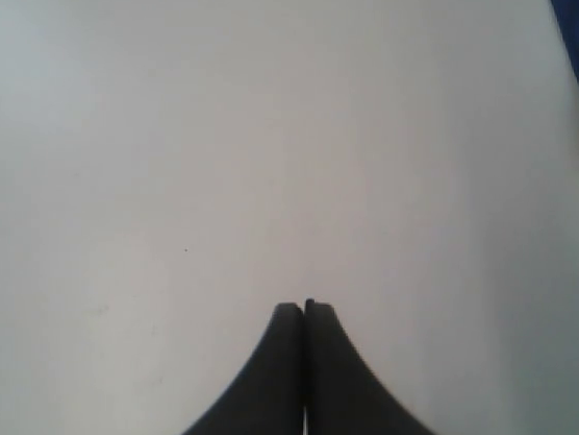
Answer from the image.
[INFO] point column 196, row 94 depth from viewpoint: 33.0 centimetres.
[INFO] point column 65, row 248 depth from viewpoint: 30.2 centimetres.
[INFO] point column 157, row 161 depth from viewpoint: 31.7 centimetres.
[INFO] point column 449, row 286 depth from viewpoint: 29.2 centimetres.
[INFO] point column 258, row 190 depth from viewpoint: 31.0 centimetres.
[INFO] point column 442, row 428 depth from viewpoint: 26.9 centimetres.
